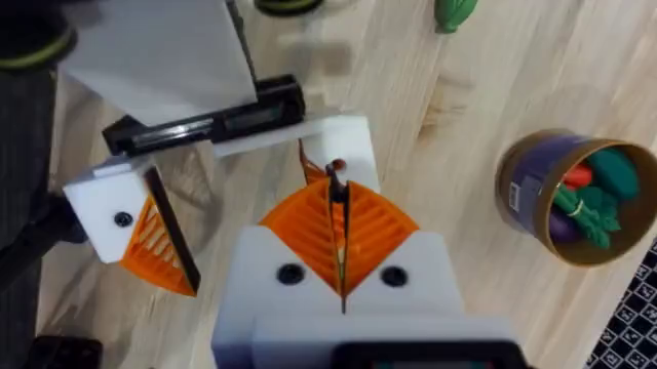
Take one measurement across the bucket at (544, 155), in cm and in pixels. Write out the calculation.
Physical size ≈ 13.7 cm
Edge pixels: (564, 259), (587, 136)
Apparent size = √((587 − 564)² + (259 − 136)²) = 125 px
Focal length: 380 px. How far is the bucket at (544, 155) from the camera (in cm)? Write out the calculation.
Depth = focal length × physical size ÷ apparent size = 380 × 13.7 ÷ 125 = 41.6 cm
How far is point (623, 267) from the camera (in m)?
0.56
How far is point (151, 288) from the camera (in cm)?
42.2
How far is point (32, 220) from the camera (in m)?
0.33
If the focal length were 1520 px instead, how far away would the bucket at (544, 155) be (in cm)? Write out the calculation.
Depth = focal length × physical size ÷ apparent size = 1520 × 13.7 ÷ 125 = 166.6 cm
